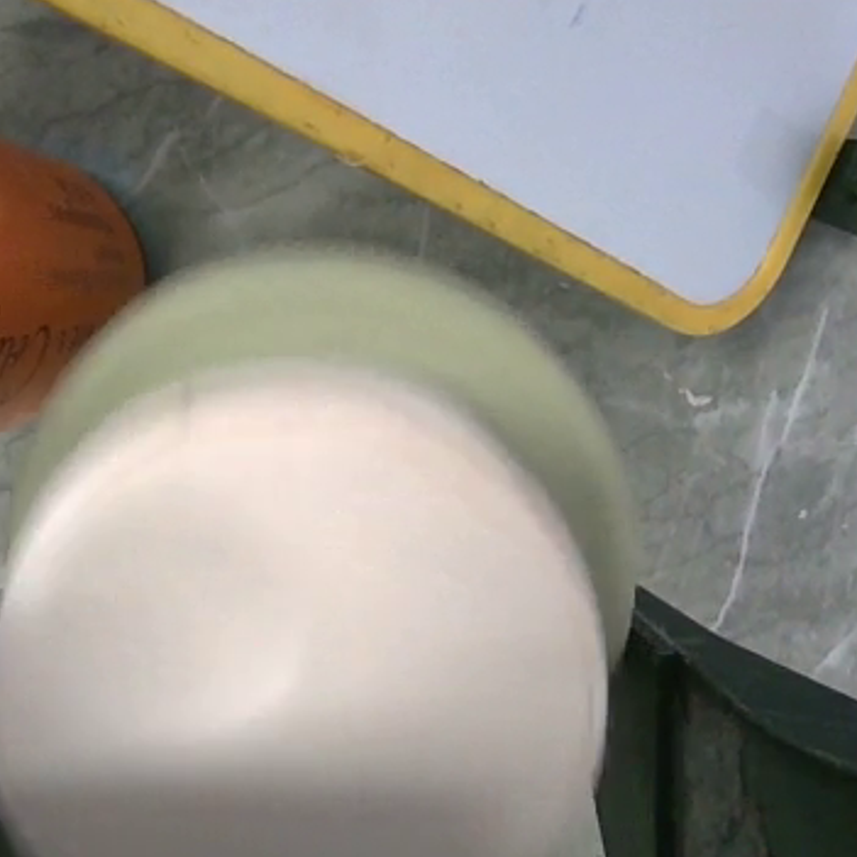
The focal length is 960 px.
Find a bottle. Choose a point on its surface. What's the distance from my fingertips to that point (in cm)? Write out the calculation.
Where the fingertips would meet: at (350, 573), depth ≈ 14.9 cm
Bottle: at (316, 604), depth ≈ 7.4 cm
Forward = object depth - fingertip depth = 7.4 - 14.9 = -7.5 cm
Right of the fingertips ≈ -0.1 cm
Down from the fingertips ≈ -0.6 cm
Straight-line distance = √(forward² + right² + down²) = √((-7.5)² + (-0.1)² + (-0.6)²) = 7.5 cm
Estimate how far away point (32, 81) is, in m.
0.210
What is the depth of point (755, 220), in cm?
18.1
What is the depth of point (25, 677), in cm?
7.7
